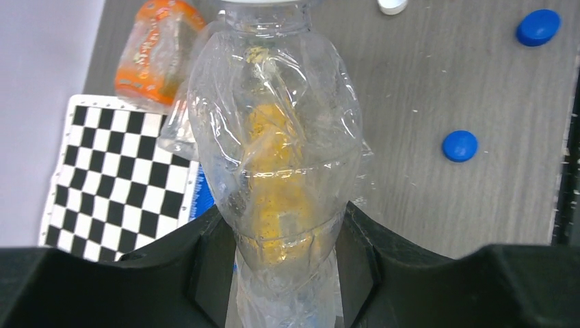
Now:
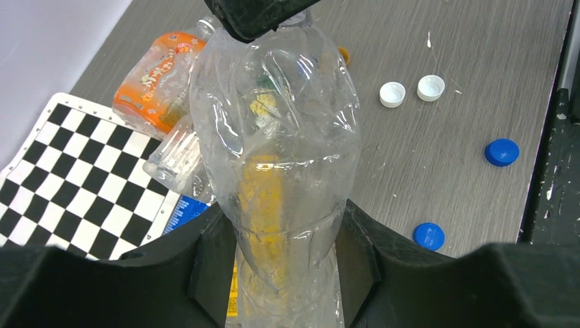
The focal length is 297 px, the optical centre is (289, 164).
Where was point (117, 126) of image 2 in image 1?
[131, 112]
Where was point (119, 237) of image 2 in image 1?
[159, 214]
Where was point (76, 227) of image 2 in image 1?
[122, 213]
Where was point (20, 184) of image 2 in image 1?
[68, 186]
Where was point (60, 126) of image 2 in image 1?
[84, 126]
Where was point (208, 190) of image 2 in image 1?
hidden
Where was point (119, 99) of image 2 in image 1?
[119, 84]
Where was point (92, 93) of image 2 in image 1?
[101, 87]
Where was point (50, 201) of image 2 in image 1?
[95, 195]
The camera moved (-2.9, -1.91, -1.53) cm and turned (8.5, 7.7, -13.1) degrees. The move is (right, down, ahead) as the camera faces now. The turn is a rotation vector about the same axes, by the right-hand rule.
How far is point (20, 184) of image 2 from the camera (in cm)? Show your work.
Match in image 1: (68, 186)
Lens distortion: small
Corrected for the turn = (68, 186) rotated by (-8.5, -7.7, 13.1) degrees = (-8, 173)
Parallax in x = -8 - 20 = -28 px
Pixels from centre = -8 - 289 = -297 px
Depth = (focal length * move right - pixels from centre * move ahead) / parallax = (297 * (-2.9) - (-297) * (-1.53)) / (-28) = (-861.3 - 454.41) / (-28) = -1315.71 / (-28) = 47.0 cm
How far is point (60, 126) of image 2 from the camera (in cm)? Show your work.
Match in image 1: (84, 126)
Lens distortion: small
Corrected for the turn = (84, 126) rotated by (-8.5, -7.7, 13.1) degrees = (35, 114)
Parallax in x = 35 - 60 = -25 px
Pixels from centre = 35 - 289 = -254 px
Depth = (focal length * move right - pixels from centre * move ahead) / parallax = (297 * (-2.9) - (-254) * (-1.53)) / (-25) = (-861.3 - 388.62) / (-25) = -1249.92 / (-25) = 50.0 cm
